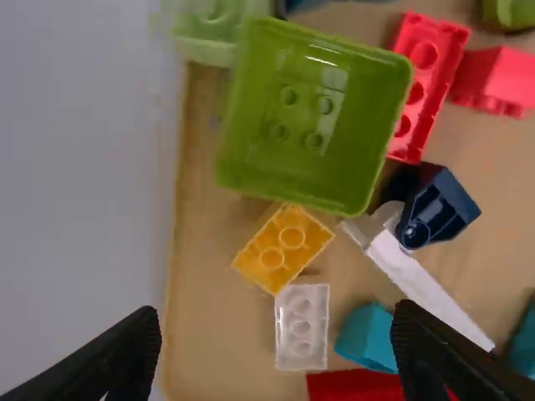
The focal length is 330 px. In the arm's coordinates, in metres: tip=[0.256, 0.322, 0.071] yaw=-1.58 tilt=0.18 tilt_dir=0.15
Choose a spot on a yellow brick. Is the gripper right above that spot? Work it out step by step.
Yellow brick: pixel (285, 247)
Where the gripper would land: (280, 230)
Offset right in the picture ≈ 0.003 m
Offset up in the picture ≈ -0.009 m
Picture right, in the arm's axes = (cos(yaw), sin(yaw)) = (cos(-1.58), sin(-1.58)) = (-0.009, -1.000)
Picture up, in the arm's axes = (-sin(yaw), cos(yaw)) = (1.000, -0.009)
Move = offset right × picture right + offset up × picture up = 0.003 × (-0.009, -1.000) + (-0.009) × (1.000, -0.009) = (-0.009, -0.003) m
Target = tip + move = (0.256, 0.322) + (-0.009, -0.003) = (0.247, 0.319) m
Distance to move = √((-0.009)² + (-0.003)²) = 0.009 m
Lined up (within 0.02 m)? 0.009 < 0.02, so yes
